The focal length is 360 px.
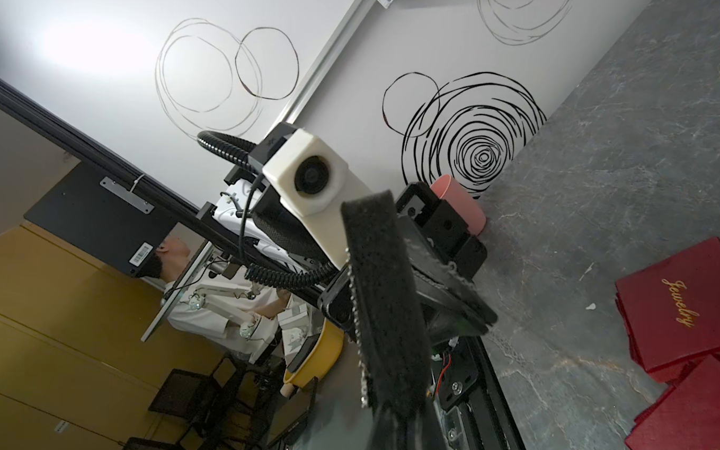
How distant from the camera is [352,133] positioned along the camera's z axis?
2.409 feet

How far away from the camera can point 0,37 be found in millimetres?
691

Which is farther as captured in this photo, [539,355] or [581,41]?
[581,41]

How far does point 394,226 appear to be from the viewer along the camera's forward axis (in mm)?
89

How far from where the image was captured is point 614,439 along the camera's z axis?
0.275m

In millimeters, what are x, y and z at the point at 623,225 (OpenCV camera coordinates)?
(302, 1, 370)

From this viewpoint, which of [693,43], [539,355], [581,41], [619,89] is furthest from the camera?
[581,41]

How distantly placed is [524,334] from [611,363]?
11.2 cm

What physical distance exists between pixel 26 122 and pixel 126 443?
3114mm

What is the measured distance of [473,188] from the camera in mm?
764

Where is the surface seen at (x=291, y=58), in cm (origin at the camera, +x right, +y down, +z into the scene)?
(-12.3, -29.1, 67.6)

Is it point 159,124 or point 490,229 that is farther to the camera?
point 159,124

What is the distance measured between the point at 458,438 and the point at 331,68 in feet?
1.990

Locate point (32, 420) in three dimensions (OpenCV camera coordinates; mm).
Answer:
(-2241, 1255, 2809)

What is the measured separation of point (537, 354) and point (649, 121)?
32.0 cm

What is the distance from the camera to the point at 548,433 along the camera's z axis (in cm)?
32.7

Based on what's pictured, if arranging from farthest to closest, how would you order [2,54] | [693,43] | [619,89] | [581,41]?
[2,54]
[581,41]
[619,89]
[693,43]

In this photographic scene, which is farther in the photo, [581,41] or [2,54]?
[2,54]

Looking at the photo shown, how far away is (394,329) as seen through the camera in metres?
0.085

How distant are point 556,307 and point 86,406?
3.696 m

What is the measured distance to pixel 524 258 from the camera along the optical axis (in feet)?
1.593

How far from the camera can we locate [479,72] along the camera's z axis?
67.7cm

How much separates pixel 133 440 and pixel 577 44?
3.756 m
